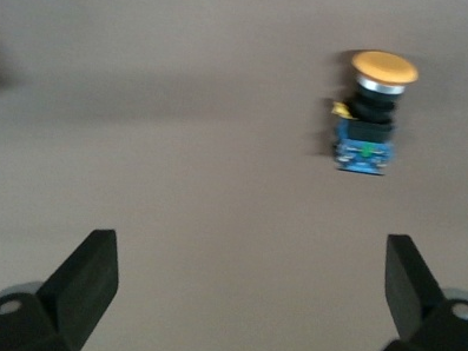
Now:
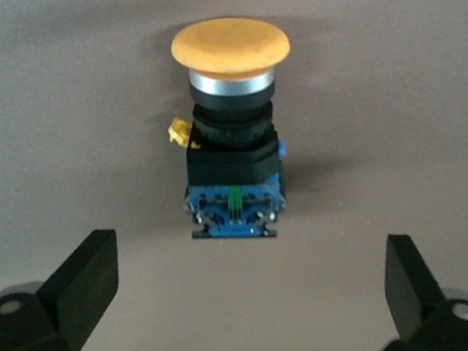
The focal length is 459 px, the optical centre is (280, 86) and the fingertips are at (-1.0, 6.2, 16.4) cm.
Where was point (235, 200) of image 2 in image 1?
[365, 150]
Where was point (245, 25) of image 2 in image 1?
[396, 59]
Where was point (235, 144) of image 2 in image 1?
[373, 119]
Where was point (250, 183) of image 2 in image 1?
[376, 142]
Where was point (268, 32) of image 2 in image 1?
[407, 66]
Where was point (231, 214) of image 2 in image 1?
[361, 158]
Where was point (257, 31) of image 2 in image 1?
[402, 64]
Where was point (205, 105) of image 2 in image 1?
[363, 94]
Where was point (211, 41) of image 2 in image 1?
[376, 63]
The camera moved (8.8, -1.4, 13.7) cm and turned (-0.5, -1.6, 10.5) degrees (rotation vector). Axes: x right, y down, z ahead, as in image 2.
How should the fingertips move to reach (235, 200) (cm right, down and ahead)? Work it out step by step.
Match in image 1: (365, 150)
Lens distortion: small
Corrected for the turn = (365, 150) rotated by (0.5, 1.6, -10.5) degrees = (388, 129)
Shift in x = 388 − 235 = 153 px
Pixels from centre = 388 − 280 = 108 px
Depth = (focal length × move right − pixels from centre × move ahead) / shift = (459 × 8.8 − 108 × 13.7) / 153 = (4039.2 − 1479.6) / 153 = 2559.6 / 153 = 16.7 cm
Right of the camera = (x − centre x) × depth / focal length = (235 − 280) × 16.7 / 459 = -1.6 cm
Down from the camera = (y − centre y) × depth / focal length = (200 − 86) × 16.7 / 459 = 4.1 cm
From the fingertips = (right, down, depth) − fingertips = (-1.6, 4.1, 16.7) − (-1.0, 6.2, 16.4) = (-0.6, -2.1, 0.3) cm
Between the fingers? no
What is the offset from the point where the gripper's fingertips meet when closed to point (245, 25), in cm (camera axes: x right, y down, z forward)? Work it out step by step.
Match in image 1: (396, 59)
Lens distortion: small
Corrected for the turn = (396, 59) rotated by (0.5, 1.6, -10.5) degrees = (402, 33)
Shift in x = 402 − 245 = 157 px
Pixels from centre = 402 − 280 = 122 px
Depth = (focal length × move right − pixels from centre × move ahead) / shift = (459 × 8.8 − 122 × 13.7) / 157 = (4039.2 − 1671.4) / 157 = 2367.8 / 157 = 15.1 cm
Right of the camera = (x − centre x) × depth / focal length = (245 − 280) × 15.1 / 459 = -1.2 cm
Down from the camera = (y − centre y) × depth / focal length = (25 − 86) × 15.1 / 459 = -2.0 cm
From the fingertips = (right, down, depth) − fingertips = (-1.2, -2.0, 15.1) − (-1.0, 6.2, 16.4) = (-0.2, -8.2, -1.3) cm
Between the fingers? no
